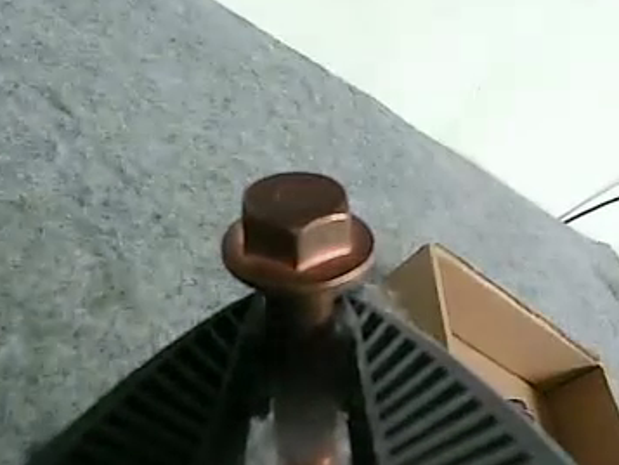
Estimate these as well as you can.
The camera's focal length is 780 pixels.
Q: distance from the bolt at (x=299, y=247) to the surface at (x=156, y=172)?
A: 0.233 metres
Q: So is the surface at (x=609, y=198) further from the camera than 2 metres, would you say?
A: Nope
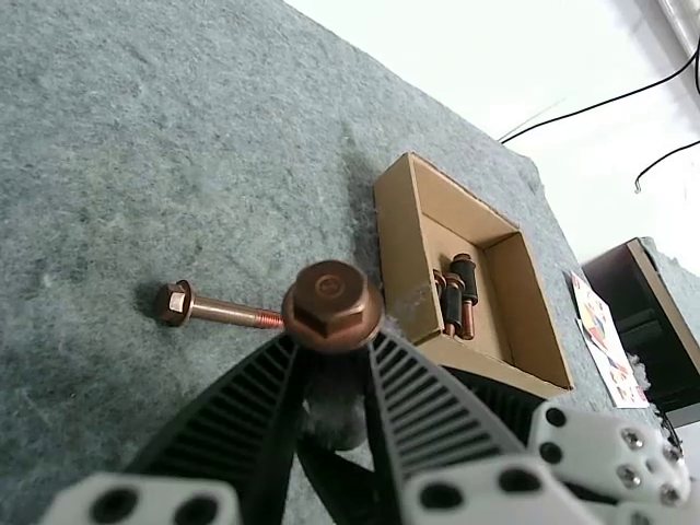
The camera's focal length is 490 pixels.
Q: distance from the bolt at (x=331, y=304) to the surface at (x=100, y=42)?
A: 0.234 metres
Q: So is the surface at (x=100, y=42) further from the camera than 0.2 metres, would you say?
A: Yep
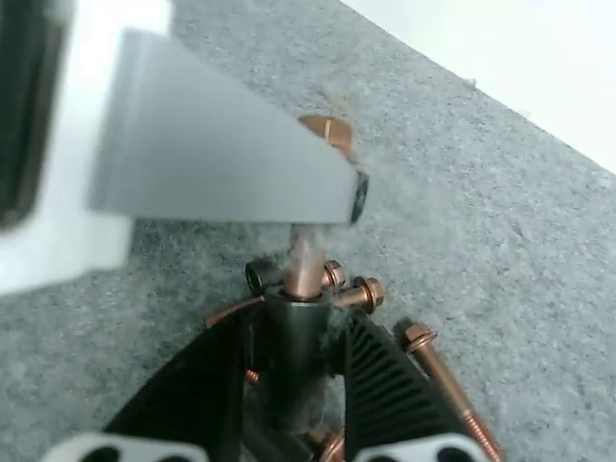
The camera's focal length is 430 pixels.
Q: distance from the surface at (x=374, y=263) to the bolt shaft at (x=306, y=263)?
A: 0.138 metres
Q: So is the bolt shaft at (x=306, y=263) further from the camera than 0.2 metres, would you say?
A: Nope
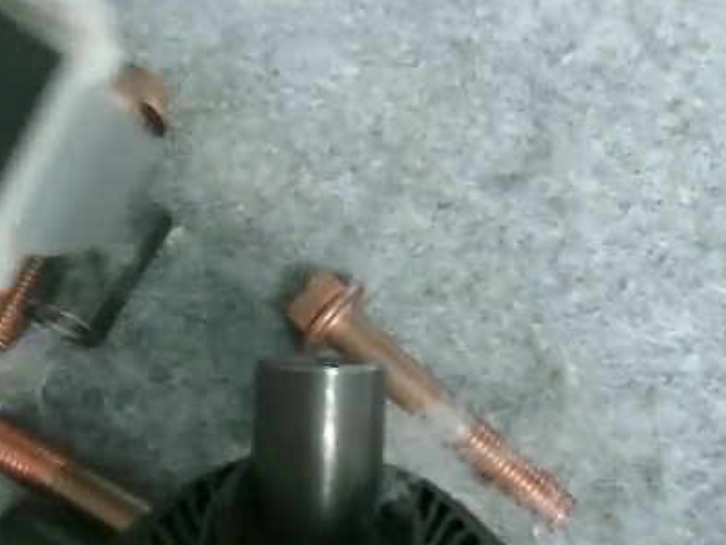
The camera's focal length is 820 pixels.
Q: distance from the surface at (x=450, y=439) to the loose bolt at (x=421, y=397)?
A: 0.011 metres
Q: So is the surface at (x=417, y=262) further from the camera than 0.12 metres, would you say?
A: Yep
